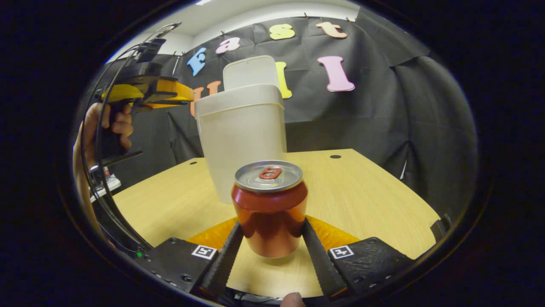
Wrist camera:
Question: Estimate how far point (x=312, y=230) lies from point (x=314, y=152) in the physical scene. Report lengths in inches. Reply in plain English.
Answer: That's roughly 27.3 inches.

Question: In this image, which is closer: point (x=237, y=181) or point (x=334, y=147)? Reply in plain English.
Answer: Point (x=237, y=181).

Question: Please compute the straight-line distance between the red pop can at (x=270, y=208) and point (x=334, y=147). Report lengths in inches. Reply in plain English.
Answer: That's roughly 29.4 inches.

